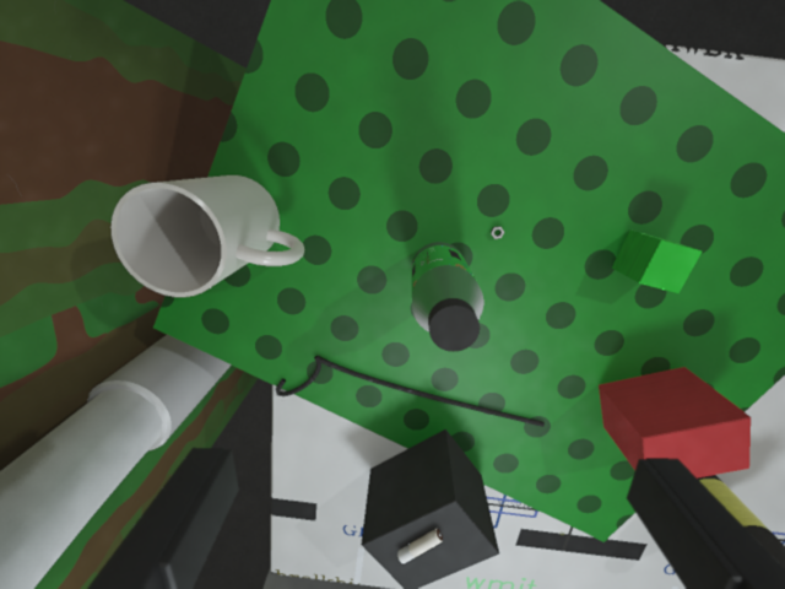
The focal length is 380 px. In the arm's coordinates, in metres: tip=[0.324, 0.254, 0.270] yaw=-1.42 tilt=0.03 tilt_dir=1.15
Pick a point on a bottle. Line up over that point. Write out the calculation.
Bottle: pixel (445, 296)
Going straight down, the gripper lands at: (415, 242)
Offset right in the picture ≈ 0.018 m
Offset up in the picture ≈ -0.010 m
Picture right, in the arm's axes = (cos(yaw), sin(yaw)) = (cos(-1.42), sin(-1.42)) = (0.150, -0.989)
Picture up, in the arm's axes = (-sin(yaw), cos(yaw)) = (0.989, 0.150)
Move = offset right × picture right + offset up × picture up = 0.018 × (0.150, -0.989) + (-0.010) × (0.989, 0.150) = (-0.007, -0.019) m
Goal = tip + move = (0.324, 0.254) + (-0.007, -0.019) = (0.317, 0.235) m
Length of the move = √((-0.007)² + (-0.019)²) = 0.02025 m
Lined up before moving (within 0.02 m)? 0.02025 ≥ 0.02, so no
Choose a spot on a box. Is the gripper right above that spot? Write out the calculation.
Box: pixel (425, 506)
Going straight down, the gripper lands at: (415, 242)
Offset right in the picture ≈ 0.016 m
Offset up in the picture ≈ -0.220 m
Picture right, in the arm's axes = (cos(yaw), sin(yaw)) = (cos(-1.42), sin(-1.42)) = (0.150, -0.989)
Picture up, in the arm's axes = (-sin(yaw), cos(yaw)) = (0.989, 0.150)
Move = offset right × picture right + offset up × picture up = 0.016 × (0.150, -0.989) + (-0.220) × (0.989, 0.150) = (-0.215, -0.049) m
Goal = tip + move = (0.324, 0.254) + (-0.215, -0.049) = (0.109, 0.205) m
Length of the move = √((-0.215)² + (-0.049)²) = 0.221 m
Lined up (within 0.02 m)? 0.221 ≥ 0.02, so no
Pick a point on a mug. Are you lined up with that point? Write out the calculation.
Mug: pixel (189, 238)
Going straight down, the gripper lands at: (415, 242)
Offset right in the picture ≈ -0.188 m
Offset up in the picture ≈ 0.004 m
Picture right, in the arm's axes = (cos(yaw), sin(yaw)) = (cos(-1.42), sin(-1.42)) = (0.150, -0.989)
Picture up, in the arm's axes = (-sin(yaw), cos(yaw)) = (0.989, 0.150)
Move = offset right × picture right + offset up × picture up = -0.188 × (0.150, -0.989) + 0.004 × (0.989, 0.150) = (-0.024, 0.187) m
Goal = tip + move = (0.324, 0.254) + (-0.024, 0.187) = (0.300, 0.441) m
Length of the move = √((-0.024)² + 0.187²) = 0.189 m
Lined up (within 0.02 m)? 0.189 ≥ 0.02, so no
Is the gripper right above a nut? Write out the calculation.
Nut: pixel (499, 234)
Going straight down, the gripper lands at: (415, 242)
Offset right in the picture ≈ 0.074 m
Offset up in the picture ≈ 0.009 m
Picture right, in the arm's axes = (cos(yaw), sin(yaw)) = (cos(-1.42), sin(-1.42)) = (0.150, -0.989)
Picture up, in the arm's axes = (-sin(yaw), cos(yaw)) = (0.989, 0.150)
Move = offset right × picture right + offset up × picture up = 0.074 × (0.150, -0.989) + 0.009 × (0.989, 0.150) = (0.020, -0.072) m
Goal = tip + move = (0.324, 0.254) + (0.020, -0.072) = (0.344, 0.182) m
Length of the move = √(0.020² + (-0.072)²) = 0.075 m
Lined up (within 0.02 m)? 0.075 ≥ 0.02, so no
